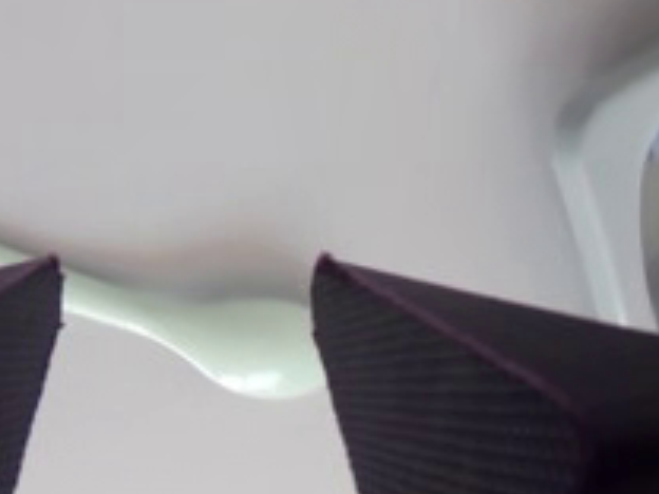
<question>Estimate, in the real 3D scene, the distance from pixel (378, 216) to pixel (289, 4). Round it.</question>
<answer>Estimated: 5 centimetres.</answer>
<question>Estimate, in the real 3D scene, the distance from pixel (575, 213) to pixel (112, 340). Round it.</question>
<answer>Estimated: 11 centimetres.</answer>
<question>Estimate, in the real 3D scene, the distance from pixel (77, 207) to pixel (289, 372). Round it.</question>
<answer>Estimated: 6 centimetres.</answer>
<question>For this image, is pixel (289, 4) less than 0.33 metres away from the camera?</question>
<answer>Yes.</answer>
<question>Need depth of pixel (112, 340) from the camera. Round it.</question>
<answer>Roughly 16 centimetres.</answer>
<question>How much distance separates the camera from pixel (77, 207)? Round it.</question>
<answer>15 centimetres or so.</answer>
